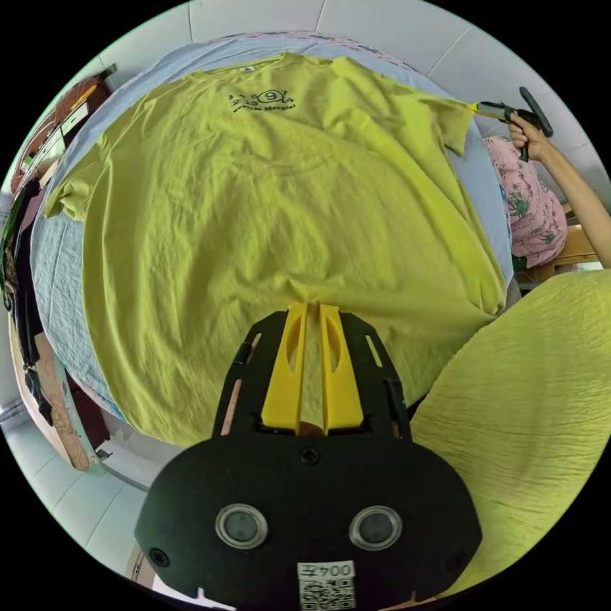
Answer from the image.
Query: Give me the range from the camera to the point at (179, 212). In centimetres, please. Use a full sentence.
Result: The point at (179, 212) appears at a camera distance of 17.7 centimeters.
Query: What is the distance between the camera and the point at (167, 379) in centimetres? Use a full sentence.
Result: Looking through the camera, the point at (167, 379) is about 18.6 centimeters away.
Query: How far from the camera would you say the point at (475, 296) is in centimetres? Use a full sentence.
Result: Relative to the camera, the point at (475, 296) sits at a depth of 23.4 centimeters.
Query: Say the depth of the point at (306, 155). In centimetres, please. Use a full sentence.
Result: From where the picture was taken, the point at (306, 155) is about 20.2 centimeters away.
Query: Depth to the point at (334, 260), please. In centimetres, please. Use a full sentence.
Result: From where the picture was taken, the point at (334, 260) is about 20.1 centimeters away.
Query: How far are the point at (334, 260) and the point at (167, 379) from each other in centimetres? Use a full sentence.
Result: distance from the point at (334, 260) to the point at (167, 379) is roughly 25.2 centimeters
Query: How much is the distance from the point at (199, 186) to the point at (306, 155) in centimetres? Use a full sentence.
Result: The actual distance between the point at (199, 186) and the point at (306, 155) is close to 14.3 centimeters.
